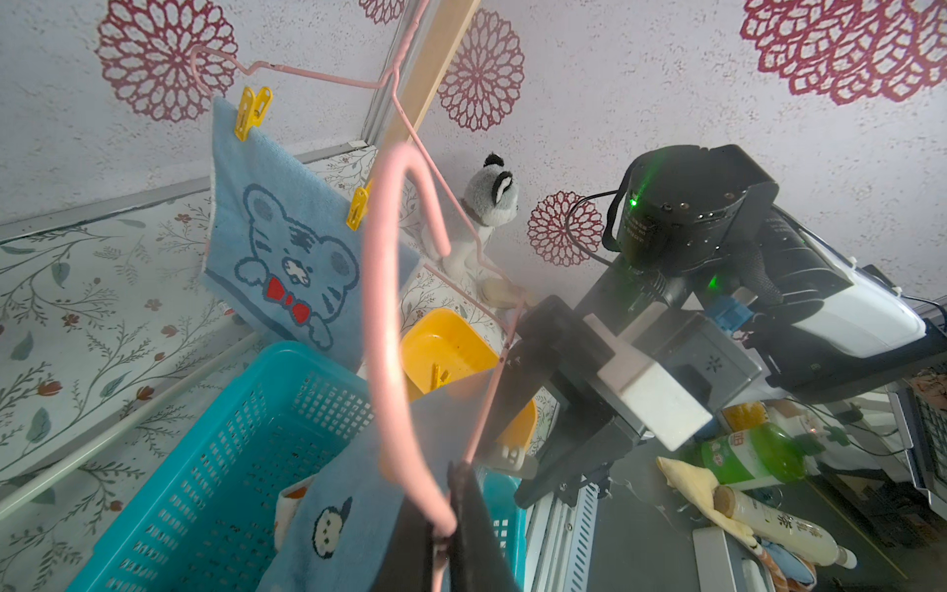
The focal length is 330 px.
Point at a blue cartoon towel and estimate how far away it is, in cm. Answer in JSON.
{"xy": [284, 257], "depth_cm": 39.6}
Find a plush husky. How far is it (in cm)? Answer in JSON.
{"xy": [491, 194], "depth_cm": 62.6}
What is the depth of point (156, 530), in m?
0.269
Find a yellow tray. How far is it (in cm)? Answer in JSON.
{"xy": [442, 342], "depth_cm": 61.3}
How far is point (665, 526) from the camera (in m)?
0.643
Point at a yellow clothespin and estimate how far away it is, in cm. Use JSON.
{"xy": [254, 103], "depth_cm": 30.5}
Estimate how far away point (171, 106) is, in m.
0.465
